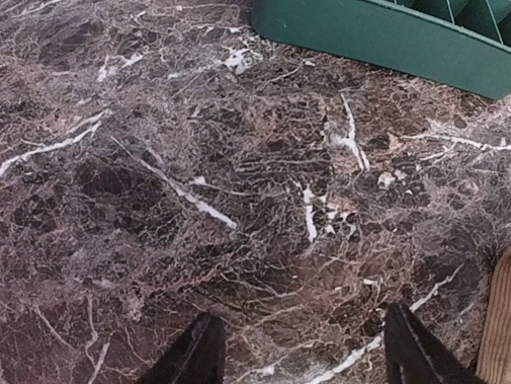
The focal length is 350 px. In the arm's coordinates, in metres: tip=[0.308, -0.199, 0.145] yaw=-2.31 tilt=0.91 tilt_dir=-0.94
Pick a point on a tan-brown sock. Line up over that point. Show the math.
Tan-brown sock: pixel (509, 358)
Where the gripper would land: (254, 314)
Offset right in the picture ≈ 0.217 m
Offset up in the picture ≈ -0.062 m
Picture right, in the arm's axes = (cos(yaw), sin(yaw)) = (cos(-2.31), sin(-2.31)) = (-0.674, -0.739)
Picture up, in the arm's axes = (-sin(yaw), cos(yaw)) = (0.739, -0.674)
Move = offset right × picture right + offset up × picture up = 0.217 × (-0.674, -0.739) + (-0.062) × (0.739, -0.674) = (-0.192, -0.119) m
Target = tip + move = (0.308, -0.199) + (-0.192, -0.119) = (0.116, -0.318) m
Length of the move = √((-0.192)² + (-0.119)²) = 0.226 m
Lined up before moving (within 0.02 m)? 0.226 ≥ 0.02, so no
